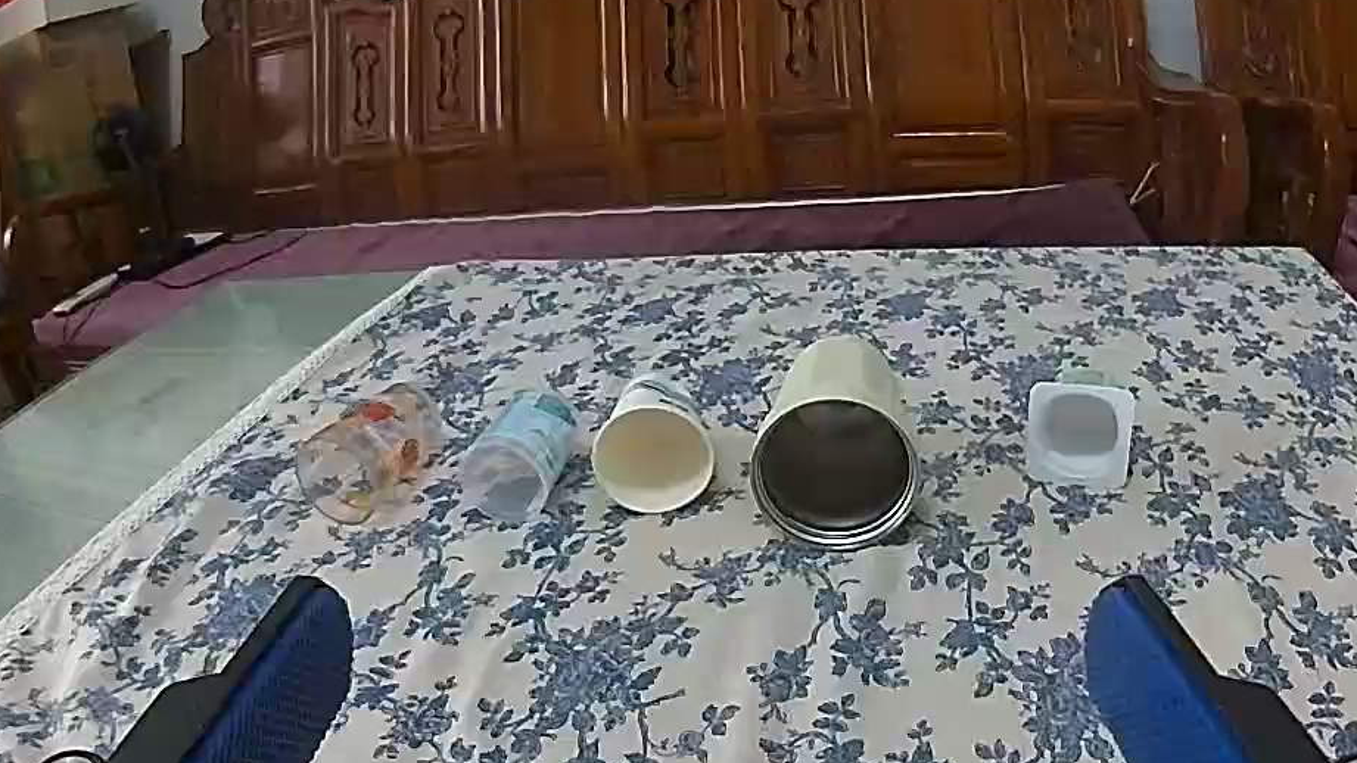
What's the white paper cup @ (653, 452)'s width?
About 2.8 inches.
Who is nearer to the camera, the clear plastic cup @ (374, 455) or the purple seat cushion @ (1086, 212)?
The clear plastic cup.
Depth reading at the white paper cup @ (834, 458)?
About 19.3 inches.
